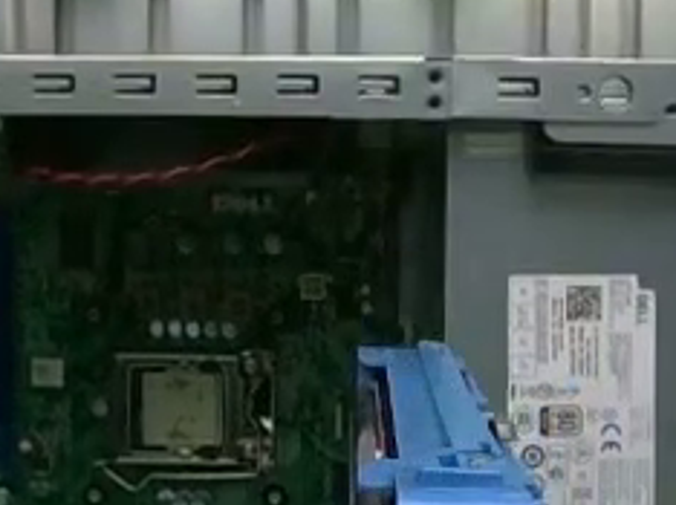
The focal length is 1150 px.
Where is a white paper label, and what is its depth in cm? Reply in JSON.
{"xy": [582, 333], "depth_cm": 32.6}
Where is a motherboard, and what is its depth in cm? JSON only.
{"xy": [79, 341], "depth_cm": 46.3}
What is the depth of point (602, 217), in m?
0.325
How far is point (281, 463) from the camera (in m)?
0.467
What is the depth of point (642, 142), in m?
0.311
